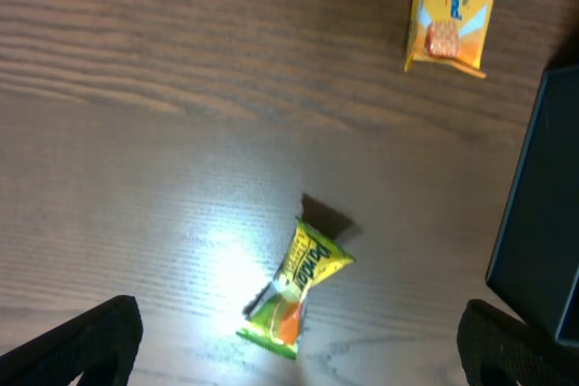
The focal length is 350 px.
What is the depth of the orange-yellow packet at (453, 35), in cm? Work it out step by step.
Real size ≈ 5.0 cm
Endpoints: (410, 31), (483, 38)
Size in the image = √((483 − 410)² + (38 − 31)²) = 73 px
Distance = focal length × real size / size in the image = 350 × 5.0 / 73 = 24.0 cm
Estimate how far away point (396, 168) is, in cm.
28.3
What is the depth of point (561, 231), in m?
0.23
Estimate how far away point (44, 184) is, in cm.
28.7
